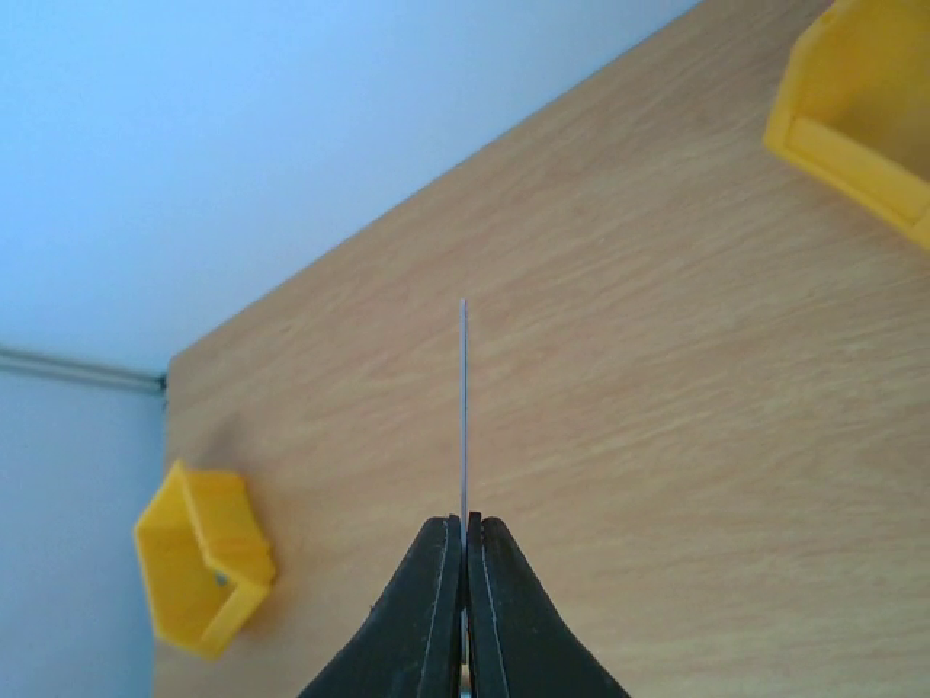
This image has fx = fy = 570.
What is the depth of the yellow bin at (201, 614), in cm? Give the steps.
Actual span ≈ 19.3 cm
Opposite edges: (185, 467), (224, 647)
Apparent span = sqrt((224 - 185)^2 + (647 - 467)^2) = 184 px
Depth = focal length * actual span / apparent span = 570 * 19.3 / 184 = 59.8 cm
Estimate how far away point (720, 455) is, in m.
0.362
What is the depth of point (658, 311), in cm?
40.8
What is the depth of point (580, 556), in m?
0.405
